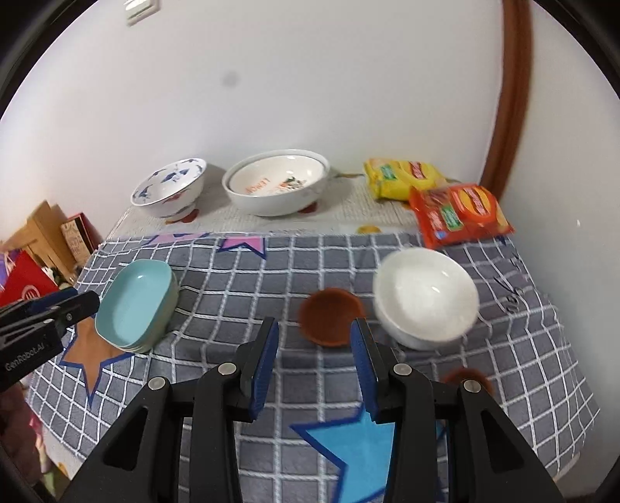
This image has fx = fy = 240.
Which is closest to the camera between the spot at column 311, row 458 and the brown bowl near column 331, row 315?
spot at column 311, row 458
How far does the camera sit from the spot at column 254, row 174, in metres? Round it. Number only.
0.46
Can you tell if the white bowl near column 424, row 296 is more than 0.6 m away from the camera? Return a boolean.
False
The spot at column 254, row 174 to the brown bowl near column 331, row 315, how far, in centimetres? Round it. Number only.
35
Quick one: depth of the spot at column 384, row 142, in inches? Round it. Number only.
18
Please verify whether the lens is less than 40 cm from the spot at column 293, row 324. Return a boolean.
True
